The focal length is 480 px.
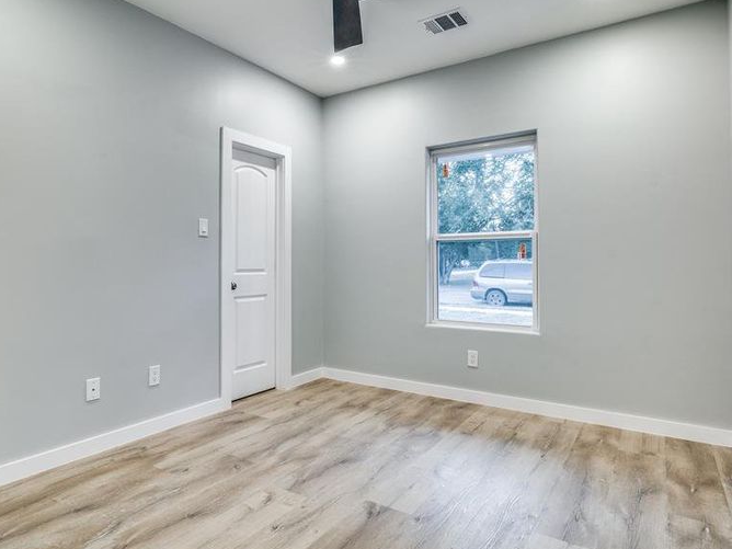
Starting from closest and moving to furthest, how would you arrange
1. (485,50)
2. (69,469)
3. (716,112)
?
1. (69,469)
2. (716,112)
3. (485,50)

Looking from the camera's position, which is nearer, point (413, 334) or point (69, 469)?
point (69, 469)

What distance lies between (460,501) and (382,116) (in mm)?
3081

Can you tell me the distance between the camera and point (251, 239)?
12.4ft

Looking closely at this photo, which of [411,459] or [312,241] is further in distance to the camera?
[312,241]

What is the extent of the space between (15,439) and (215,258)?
158 centimetres

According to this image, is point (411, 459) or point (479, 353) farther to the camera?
point (479, 353)

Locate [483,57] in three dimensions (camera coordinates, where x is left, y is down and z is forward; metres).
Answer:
(-0.88, -1.65, 3.71)

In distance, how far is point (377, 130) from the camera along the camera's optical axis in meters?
4.19

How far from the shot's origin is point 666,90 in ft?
10.3

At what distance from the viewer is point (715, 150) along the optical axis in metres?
3.03

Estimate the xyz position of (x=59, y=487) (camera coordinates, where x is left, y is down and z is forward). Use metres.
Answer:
(1.47, 1.02, 2.20)

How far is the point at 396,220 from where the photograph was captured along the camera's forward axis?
4.12 m

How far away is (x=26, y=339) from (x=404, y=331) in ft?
8.90

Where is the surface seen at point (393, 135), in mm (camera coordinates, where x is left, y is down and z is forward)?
(-226, -1190, 4116)

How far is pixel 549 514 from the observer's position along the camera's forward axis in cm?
215

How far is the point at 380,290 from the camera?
13.8 feet

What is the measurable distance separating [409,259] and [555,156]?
52.0 inches

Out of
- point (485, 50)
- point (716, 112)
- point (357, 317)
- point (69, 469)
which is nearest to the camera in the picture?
point (69, 469)

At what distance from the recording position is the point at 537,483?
96.1 inches

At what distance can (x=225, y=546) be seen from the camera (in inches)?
71.0

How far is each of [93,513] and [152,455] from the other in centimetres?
62

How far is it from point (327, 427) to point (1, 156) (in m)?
2.38
